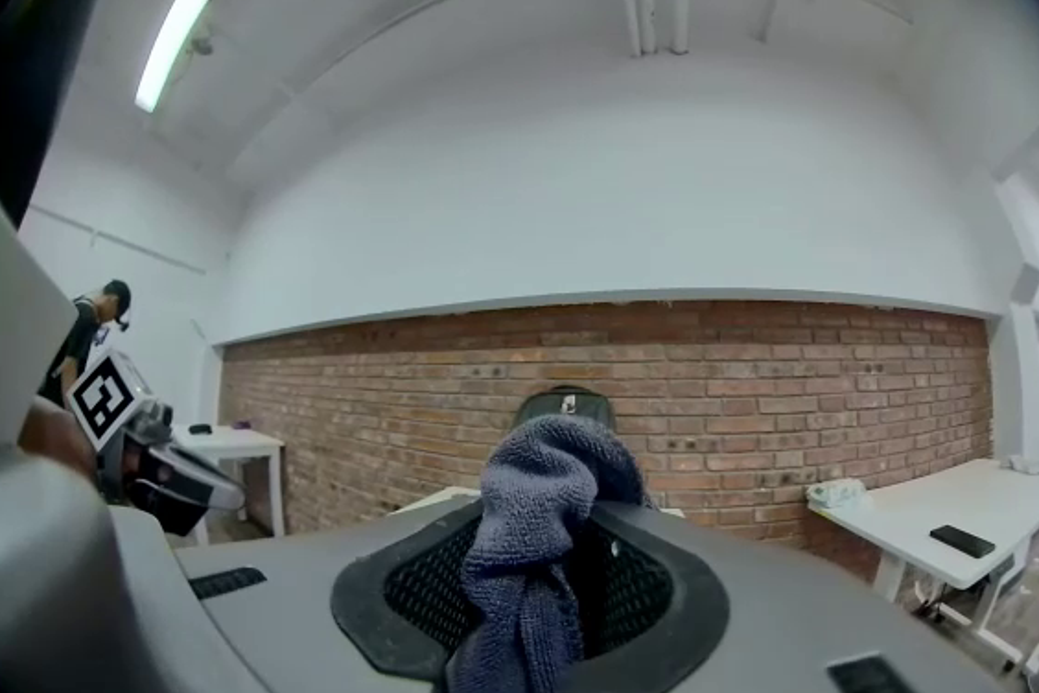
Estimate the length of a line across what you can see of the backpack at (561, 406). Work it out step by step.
Physical span ≈ 27.3 cm
Edges: (522, 405), (612, 408)
Apparent span = √((612 − 522)² + (408 − 405)²) = 90 px
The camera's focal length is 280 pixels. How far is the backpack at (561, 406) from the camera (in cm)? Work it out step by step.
Distance from the camera = focal length × physical span ÷ apparent span = 280 × 27.3 ÷ 90 = 84.9 cm
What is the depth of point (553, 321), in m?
0.975
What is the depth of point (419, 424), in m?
1.072
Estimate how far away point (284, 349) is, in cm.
149.5
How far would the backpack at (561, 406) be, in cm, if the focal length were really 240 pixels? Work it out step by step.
Distance from the camera = focal length × physical span ÷ apparent span = 240 × 27.3 ÷ 90 = 72.8 cm
